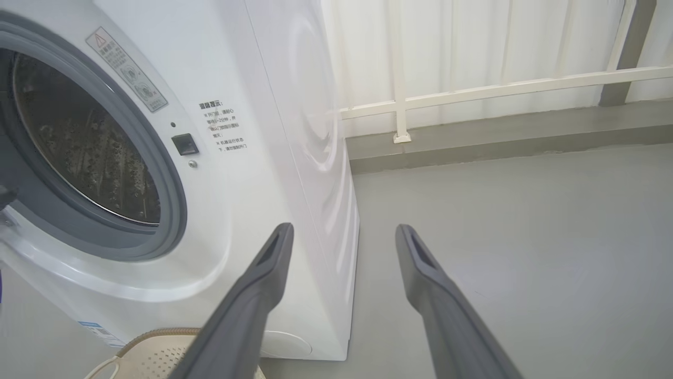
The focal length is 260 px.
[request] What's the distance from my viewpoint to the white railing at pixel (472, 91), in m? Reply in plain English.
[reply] Maybe 0.914 metres.
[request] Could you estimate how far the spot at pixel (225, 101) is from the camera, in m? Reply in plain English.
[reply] The depth is 0.217 metres.
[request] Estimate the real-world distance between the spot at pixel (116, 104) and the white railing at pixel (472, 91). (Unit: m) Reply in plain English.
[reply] Close to 1.014 metres.
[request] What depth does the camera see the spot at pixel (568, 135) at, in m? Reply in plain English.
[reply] I'd estimate 0.852 metres.
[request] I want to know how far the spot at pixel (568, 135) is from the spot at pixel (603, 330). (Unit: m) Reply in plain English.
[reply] Around 0.697 metres.
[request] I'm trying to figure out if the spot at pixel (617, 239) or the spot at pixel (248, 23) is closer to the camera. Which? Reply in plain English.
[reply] The spot at pixel (248, 23) is nearer the lens.
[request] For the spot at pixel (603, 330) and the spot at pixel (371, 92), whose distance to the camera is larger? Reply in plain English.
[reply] the spot at pixel (371, 92)
